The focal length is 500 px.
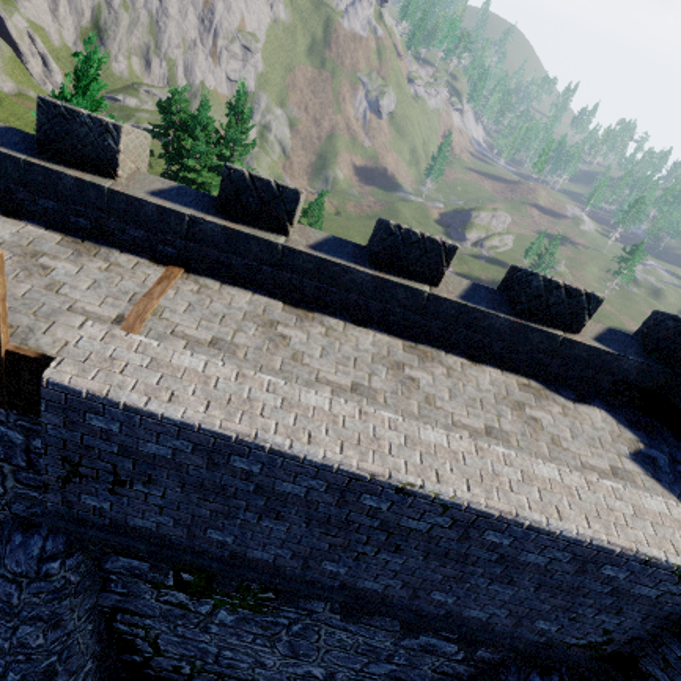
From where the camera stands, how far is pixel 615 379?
386 inches

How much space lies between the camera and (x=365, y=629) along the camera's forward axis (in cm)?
878

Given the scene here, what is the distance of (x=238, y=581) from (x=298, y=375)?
2954mm

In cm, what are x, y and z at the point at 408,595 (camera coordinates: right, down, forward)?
(91, 334, 700)

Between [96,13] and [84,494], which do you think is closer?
[84,494]

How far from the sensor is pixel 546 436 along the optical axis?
8.62m

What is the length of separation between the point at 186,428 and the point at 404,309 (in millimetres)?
4877

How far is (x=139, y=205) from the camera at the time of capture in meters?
8.21

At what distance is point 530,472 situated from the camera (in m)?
6.33

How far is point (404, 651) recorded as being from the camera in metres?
9.13

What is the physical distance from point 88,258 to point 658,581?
9.20 m

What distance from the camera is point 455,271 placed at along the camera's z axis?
75705 mm

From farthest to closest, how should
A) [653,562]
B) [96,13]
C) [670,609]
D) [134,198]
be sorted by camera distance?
[96,13], [134,198], [670,609], [653,562]

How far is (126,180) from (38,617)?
6.87 meters

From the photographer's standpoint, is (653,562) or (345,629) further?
(345,629)

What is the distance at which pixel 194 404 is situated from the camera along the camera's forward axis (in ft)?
17.9

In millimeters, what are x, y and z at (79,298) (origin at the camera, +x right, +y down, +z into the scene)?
(-3872, -663, 7538)

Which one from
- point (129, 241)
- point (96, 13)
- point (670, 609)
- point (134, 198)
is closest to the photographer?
point (670, 609)

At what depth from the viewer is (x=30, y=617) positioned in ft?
25.9

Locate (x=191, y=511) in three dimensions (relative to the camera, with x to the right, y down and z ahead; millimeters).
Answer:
(-1792, 2038, 6325)

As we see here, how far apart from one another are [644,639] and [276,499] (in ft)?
17.7

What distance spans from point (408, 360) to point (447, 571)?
11.4ft

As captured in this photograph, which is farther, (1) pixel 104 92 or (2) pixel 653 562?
(1) pixel 104 92
